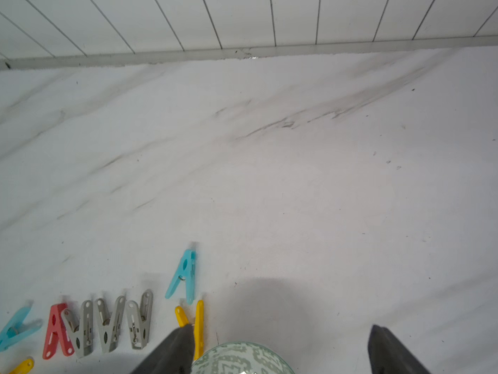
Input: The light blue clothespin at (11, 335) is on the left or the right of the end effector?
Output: left
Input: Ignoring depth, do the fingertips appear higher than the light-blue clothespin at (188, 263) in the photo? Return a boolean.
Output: false
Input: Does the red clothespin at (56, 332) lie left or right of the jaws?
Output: left
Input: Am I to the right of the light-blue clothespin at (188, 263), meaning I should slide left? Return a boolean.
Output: true
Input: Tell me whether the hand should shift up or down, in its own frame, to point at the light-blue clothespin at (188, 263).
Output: down
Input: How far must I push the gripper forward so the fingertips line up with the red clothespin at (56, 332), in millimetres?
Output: approx. 121 millimetres
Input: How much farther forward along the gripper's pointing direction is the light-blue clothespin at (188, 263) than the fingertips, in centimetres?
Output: approx. 15.3 centimetres
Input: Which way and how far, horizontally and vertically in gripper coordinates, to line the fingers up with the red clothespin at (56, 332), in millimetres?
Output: left 267 millimetres and down 161 millimetres
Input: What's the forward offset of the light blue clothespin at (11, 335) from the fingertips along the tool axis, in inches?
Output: approx. 4.8 inches
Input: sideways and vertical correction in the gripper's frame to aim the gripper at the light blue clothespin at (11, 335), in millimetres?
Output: left 326 millimetres and down 169 millimetres
